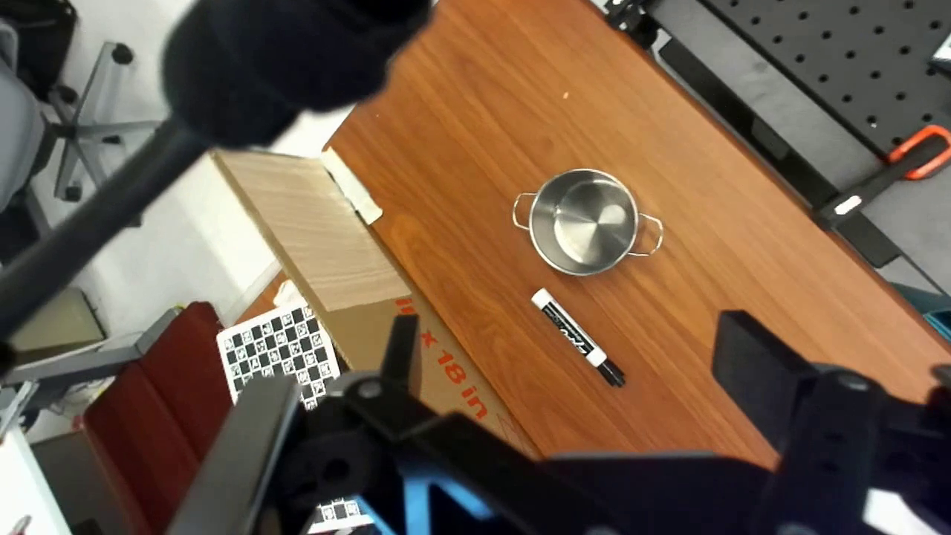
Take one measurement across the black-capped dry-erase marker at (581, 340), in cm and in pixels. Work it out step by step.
True size: about 12.7 cm
Opposite edges: (535, 292), (623, 385)
Size in the image = sqrt((623 - 535)^2 + (385 - 292)^2) = 128 px
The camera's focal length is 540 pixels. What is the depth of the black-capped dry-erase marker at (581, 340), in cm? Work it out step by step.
Depth = focal length * true size / size in the image = 540 * 12.7 / 128 = 53.6 cm
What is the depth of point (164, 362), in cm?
202.6
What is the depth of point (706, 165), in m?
0.503
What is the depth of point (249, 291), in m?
1.973
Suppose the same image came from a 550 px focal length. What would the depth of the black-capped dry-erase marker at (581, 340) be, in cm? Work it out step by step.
Depth = focal length * true size / size in the image = 550 * 12.7 / 128 = 54.6 cm
